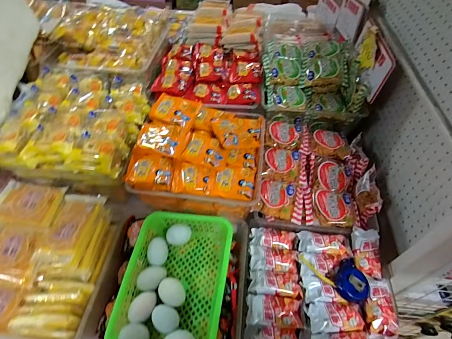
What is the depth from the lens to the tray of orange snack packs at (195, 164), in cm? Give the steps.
Opposite edges: (132, 151), (261, 180)
Physical span parallel to the image plane ≈ 33.2 cm
Span in the image = √((261 − 132)² + (180 − 151)²) = 132 px
Focal length ≈ 280 px
Depth = focal length × physical span / span in the image = 280 × 33.2 / 132 = 70.4 cm
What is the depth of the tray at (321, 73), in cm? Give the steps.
Opposite edges: (263, 84), (366, 84)
Physical span parallel to the image plane ≈ 31.6 cm
Span in the image = 366 − 263 = 103 px
Depth = focal length × physical span / span in the image = 280 × 31.6 / 103 = 85.9 cm
